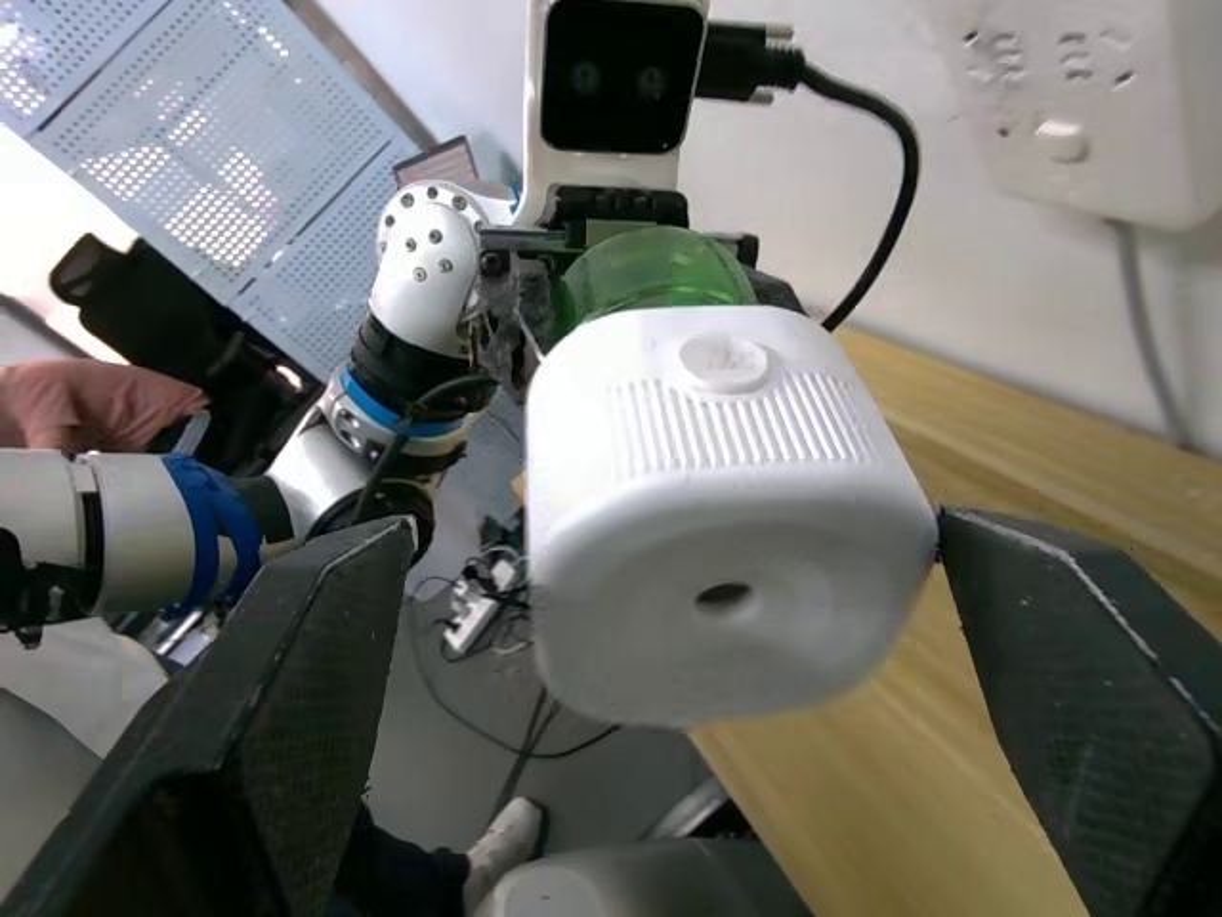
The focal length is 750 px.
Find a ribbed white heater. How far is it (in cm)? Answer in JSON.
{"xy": [732, 526], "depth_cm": 8.8}
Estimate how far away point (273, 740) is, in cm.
6.3
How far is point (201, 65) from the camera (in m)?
1.085
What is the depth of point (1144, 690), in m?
0.063
